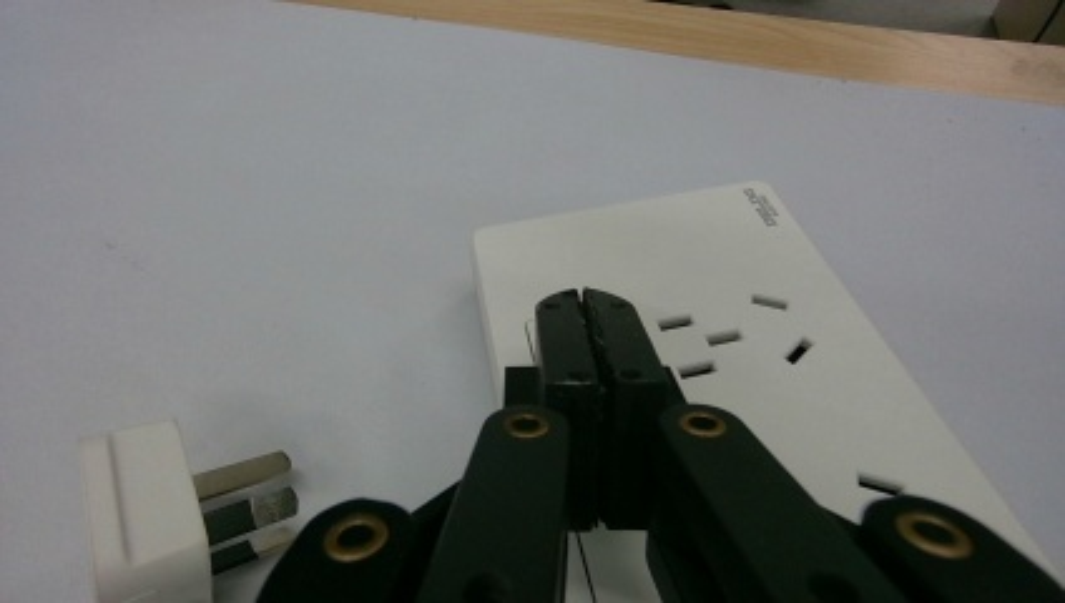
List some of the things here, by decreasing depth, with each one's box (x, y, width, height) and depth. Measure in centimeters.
white power strip: [475, 183, 577, 417]; 12.3 cm
white power plug: [80, 422, 216, 181]; 9.0 cm

